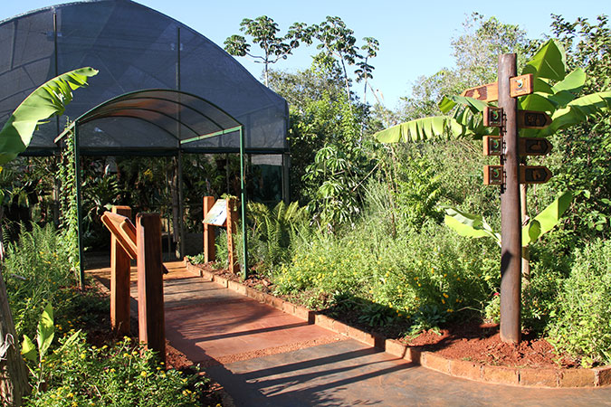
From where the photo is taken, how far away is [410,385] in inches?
183

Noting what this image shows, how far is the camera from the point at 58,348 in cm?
423

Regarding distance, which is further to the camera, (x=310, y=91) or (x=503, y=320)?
(x=310, y=91)

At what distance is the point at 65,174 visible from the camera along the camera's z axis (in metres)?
8.85

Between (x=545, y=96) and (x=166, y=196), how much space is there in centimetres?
936

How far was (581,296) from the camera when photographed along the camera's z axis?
5.01 meters

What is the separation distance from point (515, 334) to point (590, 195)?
10.9 ft

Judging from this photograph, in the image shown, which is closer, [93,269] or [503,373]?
[503,373]

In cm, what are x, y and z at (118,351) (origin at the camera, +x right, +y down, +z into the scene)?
(-155, 123, 423)

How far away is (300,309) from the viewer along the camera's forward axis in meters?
6.96

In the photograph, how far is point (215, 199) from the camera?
12836 mm

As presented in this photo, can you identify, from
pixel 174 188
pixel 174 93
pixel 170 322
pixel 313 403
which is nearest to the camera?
pixel 313 403

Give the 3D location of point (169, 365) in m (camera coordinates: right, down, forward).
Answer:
(-1.26, 1.51, 4.75)

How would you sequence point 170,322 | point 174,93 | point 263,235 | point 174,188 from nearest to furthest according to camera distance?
point 170,322
point 174,93
point 263,235
point 174,188

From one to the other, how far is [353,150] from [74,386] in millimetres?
7978

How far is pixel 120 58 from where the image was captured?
37.2 ft

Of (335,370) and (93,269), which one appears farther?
(93,269)

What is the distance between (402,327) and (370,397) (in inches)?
66.0

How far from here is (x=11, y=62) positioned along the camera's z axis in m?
10.3

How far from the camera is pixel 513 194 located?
520cm

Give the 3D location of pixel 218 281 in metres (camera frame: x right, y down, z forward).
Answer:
(-1.59, 1.43, 9.35)

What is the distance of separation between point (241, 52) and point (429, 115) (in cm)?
2098

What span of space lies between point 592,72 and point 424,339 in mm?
5449
